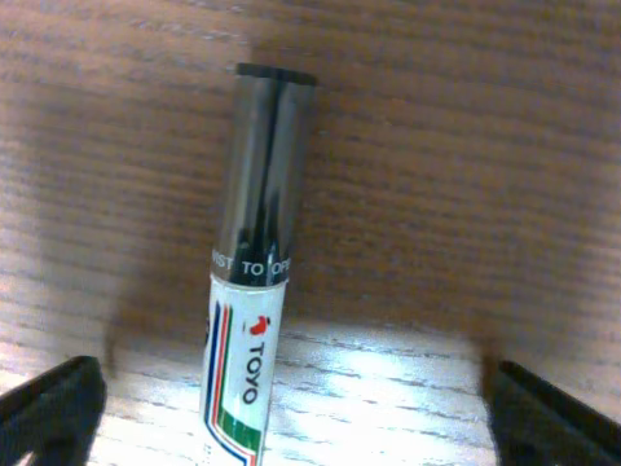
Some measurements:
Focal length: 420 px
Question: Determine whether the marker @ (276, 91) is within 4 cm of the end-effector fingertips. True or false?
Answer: False

